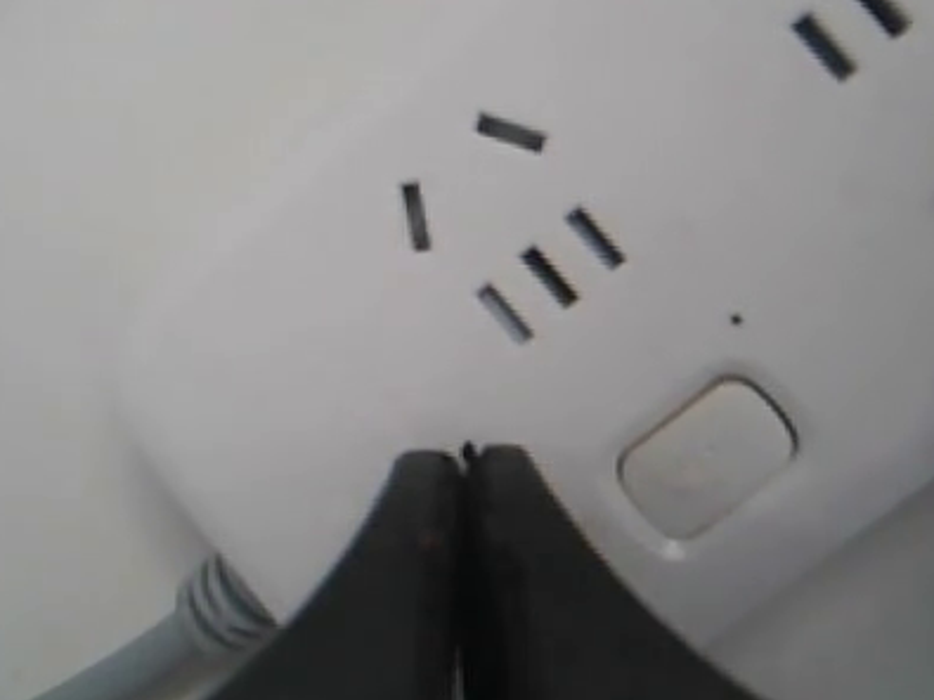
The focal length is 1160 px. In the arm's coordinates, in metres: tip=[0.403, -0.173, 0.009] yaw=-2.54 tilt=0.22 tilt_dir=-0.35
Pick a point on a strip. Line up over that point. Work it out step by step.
Strip: at (649, 69)
Spot straight below the gripper: (496, 485)
Gap right in the picture ≈ 0.017 m
Gap up in the picture ≈ 0.053 m
Picture right, in the arm's axes = (cos(yaw), sin(yaw)) = (cos(-2.54), sin(-2.54)) = (-0.824, -0.566)
Picture up, in the arm's axes = (-sin(yaw), cos(yaw)) = (0.566, -0.824)
Move = gap right * picture right + gap up * picture up = 0.017 * (-0.824, -0.566) + 0.053 * (0.566, -0.824) = (0.016, -0.053) m
New position = tip + move = (0.403, -0.173) + (0.016, -0.053) = (0.419, -0.226) m
Length of the move = sqrt(0.016^2 + (-0.053)^2) = 0.055 m
Lined up before the move (within 0.02 m)? 0.055 >= 0.02, so no
